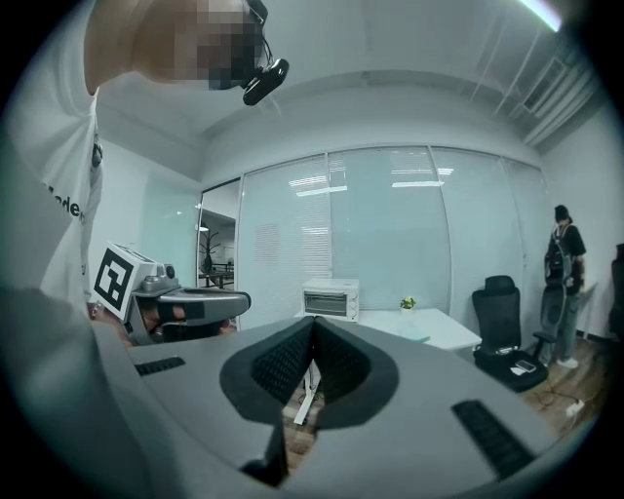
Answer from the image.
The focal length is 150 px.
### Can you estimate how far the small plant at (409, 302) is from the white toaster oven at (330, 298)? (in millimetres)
Somewhere around 597 millimetres.

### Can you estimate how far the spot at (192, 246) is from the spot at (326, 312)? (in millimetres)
Somewhere around 2090 millimetres.

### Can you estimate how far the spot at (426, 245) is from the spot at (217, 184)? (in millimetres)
Somewhere around 2574 millimetres.

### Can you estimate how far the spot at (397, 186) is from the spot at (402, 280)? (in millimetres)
Somewhere around 828 millimetres.

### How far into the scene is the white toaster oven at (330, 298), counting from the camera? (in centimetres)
Estimated at 98.3 centimetres.

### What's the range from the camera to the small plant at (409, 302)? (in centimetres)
Approximately 94.6 centimetres.

